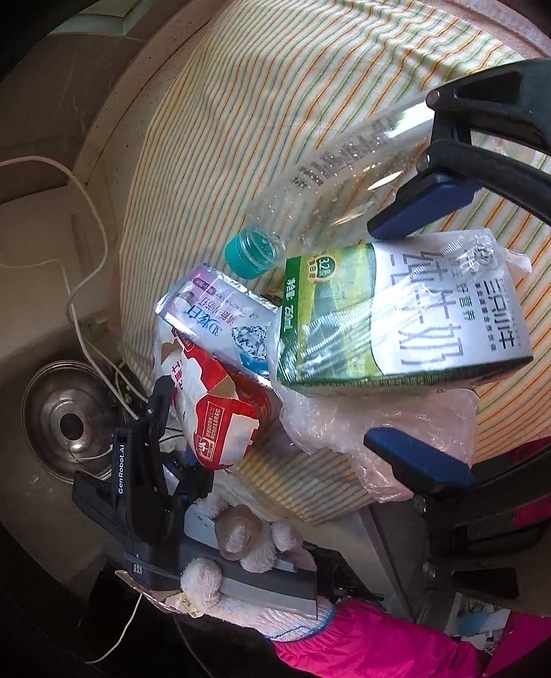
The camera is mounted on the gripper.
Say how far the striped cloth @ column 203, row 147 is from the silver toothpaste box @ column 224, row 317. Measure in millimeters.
161 millimetres

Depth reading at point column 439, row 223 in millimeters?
122 millimetres

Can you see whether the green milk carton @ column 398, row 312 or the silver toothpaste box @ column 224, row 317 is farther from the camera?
the silver toothpaste box

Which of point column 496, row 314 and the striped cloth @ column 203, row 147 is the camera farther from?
the striped cloth @ column 203, row 147

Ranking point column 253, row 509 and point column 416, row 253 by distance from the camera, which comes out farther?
point column 253, row 509

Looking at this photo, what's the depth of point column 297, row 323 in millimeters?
112 millimetres

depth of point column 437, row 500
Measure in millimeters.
60 millimetres

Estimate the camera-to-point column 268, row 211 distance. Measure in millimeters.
177 millimetres

